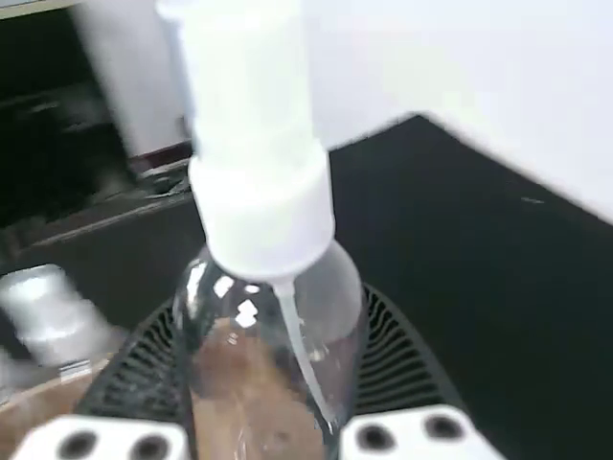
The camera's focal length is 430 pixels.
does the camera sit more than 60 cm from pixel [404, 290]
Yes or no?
No
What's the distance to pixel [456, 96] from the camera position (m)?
Somewhere near 0.492 m.
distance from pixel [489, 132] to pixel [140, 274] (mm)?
Estimated: 390 mm.
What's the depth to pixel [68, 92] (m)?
It's roughly 1.240 m from the lens.
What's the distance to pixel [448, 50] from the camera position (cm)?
About 47.2 cm from the camera.
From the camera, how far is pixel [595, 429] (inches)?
Close to 10.1 in.
